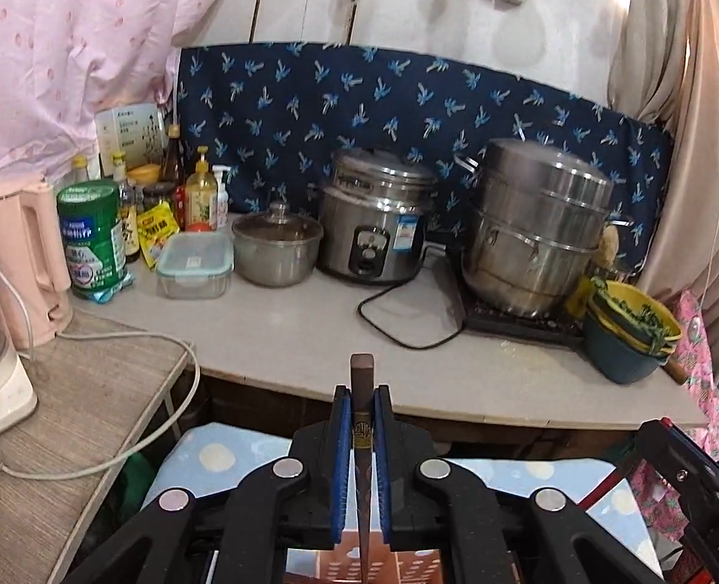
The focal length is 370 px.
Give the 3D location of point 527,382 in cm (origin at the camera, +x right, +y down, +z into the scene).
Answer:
(29.3, 15.7, 59.2)

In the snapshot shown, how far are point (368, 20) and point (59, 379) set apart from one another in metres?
1.074

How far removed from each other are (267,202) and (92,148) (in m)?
0.533

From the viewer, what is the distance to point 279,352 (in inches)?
22.26

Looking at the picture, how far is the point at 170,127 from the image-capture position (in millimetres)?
766

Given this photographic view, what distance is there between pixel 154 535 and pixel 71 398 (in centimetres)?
46.1

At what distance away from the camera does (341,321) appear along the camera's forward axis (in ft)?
2.196

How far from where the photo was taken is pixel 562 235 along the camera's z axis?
0.594 meters

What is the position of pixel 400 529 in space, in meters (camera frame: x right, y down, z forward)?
(0.008, 0.047, 0.063)

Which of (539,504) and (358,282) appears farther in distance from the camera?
(358,282)

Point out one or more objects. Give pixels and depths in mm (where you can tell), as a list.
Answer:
- grey counter (300, 341): 600 mm
- rice cooker (376, 214): 704 mm
- small lidded pot (276, 248): 688 mm
- pink kettle (28, 257)
- steel steamer pot (536, 226): 600 mm
- dark brown chopstick (361, 384)

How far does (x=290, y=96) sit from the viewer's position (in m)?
0.864

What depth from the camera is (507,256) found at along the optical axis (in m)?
0.642

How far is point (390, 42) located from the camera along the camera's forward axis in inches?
33.91

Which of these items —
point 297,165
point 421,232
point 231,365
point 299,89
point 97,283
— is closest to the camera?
point 231,365

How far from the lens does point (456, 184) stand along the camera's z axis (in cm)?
94.6

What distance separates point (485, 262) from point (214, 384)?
57.9cm

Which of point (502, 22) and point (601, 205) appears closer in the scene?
point (601, 205)
